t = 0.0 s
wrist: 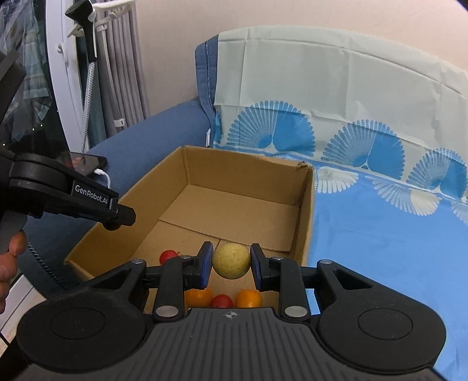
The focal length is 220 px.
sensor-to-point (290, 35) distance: 0.488 m.
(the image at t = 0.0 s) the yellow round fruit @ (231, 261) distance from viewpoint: 0.125 m.
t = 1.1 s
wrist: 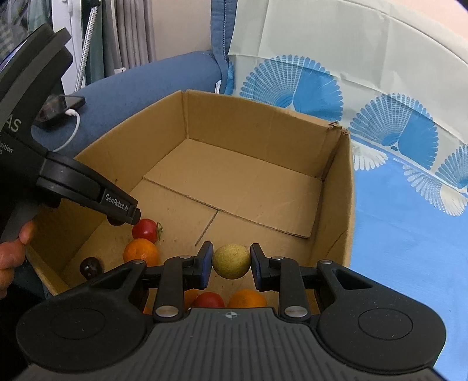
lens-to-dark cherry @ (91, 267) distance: 0.199 m.
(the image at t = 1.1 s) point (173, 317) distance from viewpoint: 0.055 m.
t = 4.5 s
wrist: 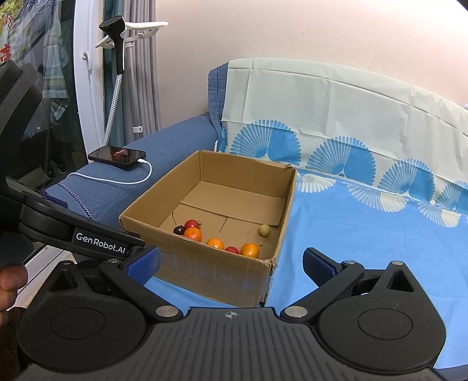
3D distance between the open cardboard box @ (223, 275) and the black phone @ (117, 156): 0.378 m.
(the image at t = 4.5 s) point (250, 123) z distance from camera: 0.789 m.
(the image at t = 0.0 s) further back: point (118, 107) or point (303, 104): Point (118, 107).
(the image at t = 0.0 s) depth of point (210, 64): 0.608 m.
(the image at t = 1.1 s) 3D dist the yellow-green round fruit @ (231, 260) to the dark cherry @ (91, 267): 0.178 m.
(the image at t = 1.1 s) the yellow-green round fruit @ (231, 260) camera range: 0.126 m.
